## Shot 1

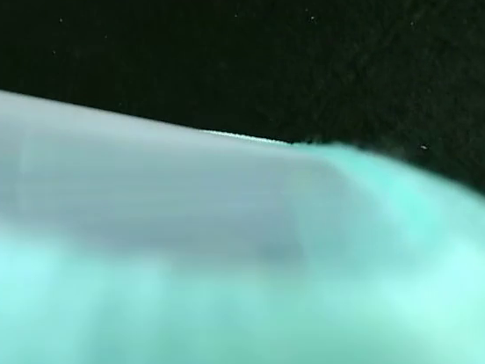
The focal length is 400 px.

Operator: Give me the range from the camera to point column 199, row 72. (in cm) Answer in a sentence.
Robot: The depth is 19.8 cm.
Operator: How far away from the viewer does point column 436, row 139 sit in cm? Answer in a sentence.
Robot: I'd say 19.8 cm.
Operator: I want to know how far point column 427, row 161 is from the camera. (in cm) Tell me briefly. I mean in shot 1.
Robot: 19.9 cm.
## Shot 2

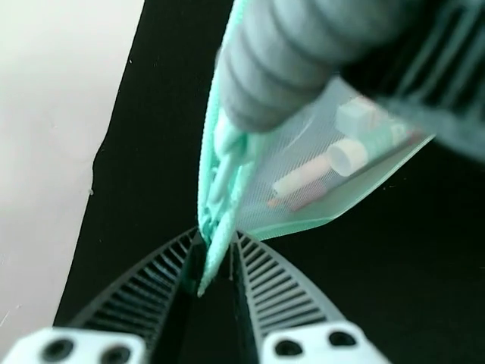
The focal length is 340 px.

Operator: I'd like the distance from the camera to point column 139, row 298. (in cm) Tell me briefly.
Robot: Approximately 9.6 cm.
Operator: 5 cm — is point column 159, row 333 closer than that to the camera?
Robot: No
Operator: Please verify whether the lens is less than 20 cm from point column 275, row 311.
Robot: Yes
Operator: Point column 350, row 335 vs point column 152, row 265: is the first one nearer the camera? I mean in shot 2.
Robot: Yes
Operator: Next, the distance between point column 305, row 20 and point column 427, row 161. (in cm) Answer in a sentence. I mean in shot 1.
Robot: The distance is about 9.0 cm.
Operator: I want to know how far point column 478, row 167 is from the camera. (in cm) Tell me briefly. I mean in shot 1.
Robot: Approximately 19.9 cm.
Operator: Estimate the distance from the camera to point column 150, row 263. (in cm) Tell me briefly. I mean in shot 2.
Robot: Roughly 11.0 cm from the viewpoint.
